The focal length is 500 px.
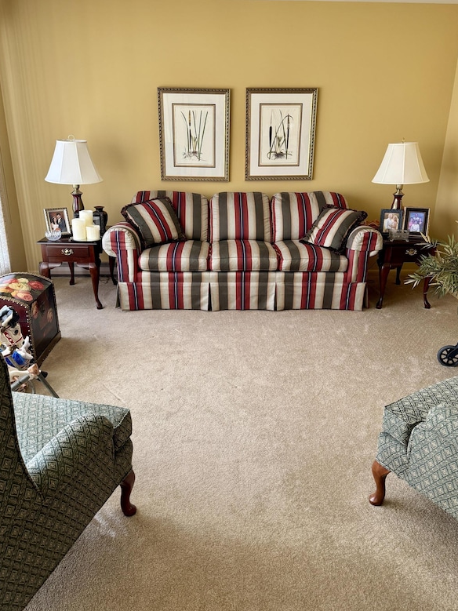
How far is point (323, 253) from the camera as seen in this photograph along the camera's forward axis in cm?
402

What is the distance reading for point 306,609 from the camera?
171 centimetres

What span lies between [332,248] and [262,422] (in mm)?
1905

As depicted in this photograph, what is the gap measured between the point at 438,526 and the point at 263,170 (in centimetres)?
345

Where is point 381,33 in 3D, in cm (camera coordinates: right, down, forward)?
(133, -237, 430)

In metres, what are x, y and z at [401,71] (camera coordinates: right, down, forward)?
(1.55, -2.10, 4.43)

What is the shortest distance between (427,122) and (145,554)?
435cm

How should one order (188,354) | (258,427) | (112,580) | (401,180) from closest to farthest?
(112,580)
(258,427)
(188,354)
(401,180)

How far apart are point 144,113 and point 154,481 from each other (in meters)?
3.40

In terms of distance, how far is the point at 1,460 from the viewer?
4.05 ft

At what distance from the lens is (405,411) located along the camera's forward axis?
1.94m

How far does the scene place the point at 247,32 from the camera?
14.0ft

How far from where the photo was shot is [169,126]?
14.8 ft

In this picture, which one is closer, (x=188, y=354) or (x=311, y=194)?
(x=188, y=354)

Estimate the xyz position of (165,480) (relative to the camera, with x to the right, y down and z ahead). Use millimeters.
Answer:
(-285, 789, 2271)

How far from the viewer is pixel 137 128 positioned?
454cm

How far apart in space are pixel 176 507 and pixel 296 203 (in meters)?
3.03

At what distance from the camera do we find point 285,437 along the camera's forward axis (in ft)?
8.42

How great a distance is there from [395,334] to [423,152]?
79.6 inches

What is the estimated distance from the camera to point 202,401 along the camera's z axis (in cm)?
286

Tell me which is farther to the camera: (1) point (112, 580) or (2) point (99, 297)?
(2) point (99, 297)

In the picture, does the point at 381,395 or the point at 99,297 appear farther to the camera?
the point at 99,297

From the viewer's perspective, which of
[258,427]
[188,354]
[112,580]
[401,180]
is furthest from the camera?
[401,180]
